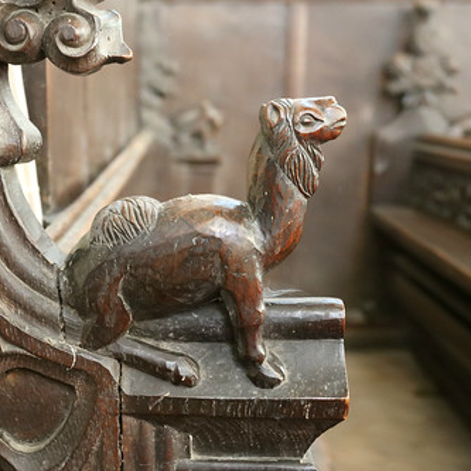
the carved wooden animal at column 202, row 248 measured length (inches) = 9
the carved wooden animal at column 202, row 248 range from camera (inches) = 29
